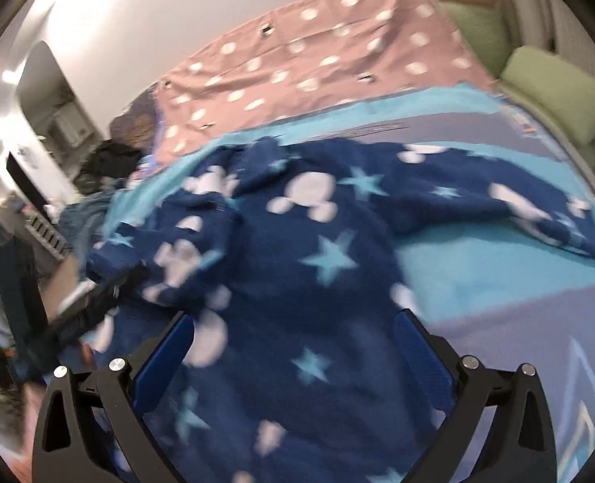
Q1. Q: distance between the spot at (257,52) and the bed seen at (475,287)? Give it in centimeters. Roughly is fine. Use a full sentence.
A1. A straight line from the spot at (257,52) to the bed seen at (475,287) would be 112 centimeters long.

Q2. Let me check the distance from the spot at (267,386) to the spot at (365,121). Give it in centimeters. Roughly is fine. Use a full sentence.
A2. The vector from the spot at (267,386) to the spot at (365,121) has a length of 61 centimeters.

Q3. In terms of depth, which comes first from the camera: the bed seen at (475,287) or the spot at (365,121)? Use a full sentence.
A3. For the bed seen at (475,287) versus the spot at (365,121), closer to the camera is the bed seen at (475,287).

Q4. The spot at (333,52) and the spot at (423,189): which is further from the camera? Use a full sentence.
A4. Between the spot at (333,52) and the spot at (423,189), the more distant from the lens is the spot at (333,52).

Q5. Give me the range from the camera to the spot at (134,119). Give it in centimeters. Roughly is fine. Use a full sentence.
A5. The camera is separated from the spot at (134,119) by 104 centimeters.

